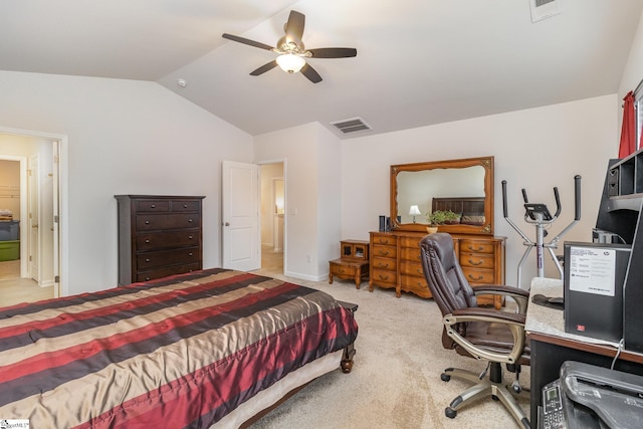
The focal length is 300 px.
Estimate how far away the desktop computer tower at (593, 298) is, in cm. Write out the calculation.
Opposite edges: (597, 243), (597, 338)
Actual size ≈ 34.2 cm
Size in the image = 338 − 243 = 95 px
Distance from the camera = focal length × actual size / size in the image = 300 × 34.2 / 95 = 108.0 cm
